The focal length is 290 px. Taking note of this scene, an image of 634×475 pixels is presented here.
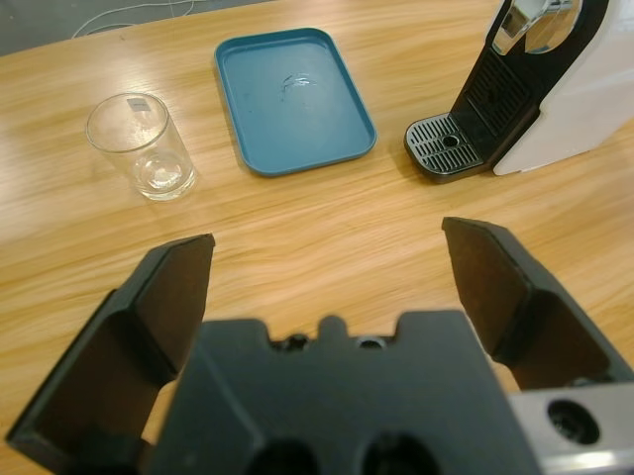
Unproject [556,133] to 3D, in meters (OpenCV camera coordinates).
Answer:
(0.247, -0.131, 0.309)

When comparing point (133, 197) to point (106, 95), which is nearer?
point (133, 197)

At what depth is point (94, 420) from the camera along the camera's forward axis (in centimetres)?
6.2

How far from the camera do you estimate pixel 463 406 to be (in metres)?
0.044

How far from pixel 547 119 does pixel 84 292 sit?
47.7cm

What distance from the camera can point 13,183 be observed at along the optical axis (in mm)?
323

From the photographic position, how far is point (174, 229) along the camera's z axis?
31.8 cm

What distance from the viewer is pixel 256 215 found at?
33.0 centimetres

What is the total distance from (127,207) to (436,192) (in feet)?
1.163

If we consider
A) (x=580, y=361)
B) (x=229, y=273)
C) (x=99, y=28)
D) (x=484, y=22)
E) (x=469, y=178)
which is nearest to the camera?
(x=580, y=361)

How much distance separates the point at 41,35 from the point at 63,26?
0.416 ft

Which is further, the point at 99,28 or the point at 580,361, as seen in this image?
the point at 99,28

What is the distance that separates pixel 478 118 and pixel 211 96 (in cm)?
33.2

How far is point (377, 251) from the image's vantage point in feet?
1.057

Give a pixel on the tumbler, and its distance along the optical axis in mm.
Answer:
(142, 148), 253 mm

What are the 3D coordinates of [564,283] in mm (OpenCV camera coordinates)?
(265, 30, 322)

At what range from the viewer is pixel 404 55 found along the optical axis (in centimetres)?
44.0

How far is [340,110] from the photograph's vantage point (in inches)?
15.33
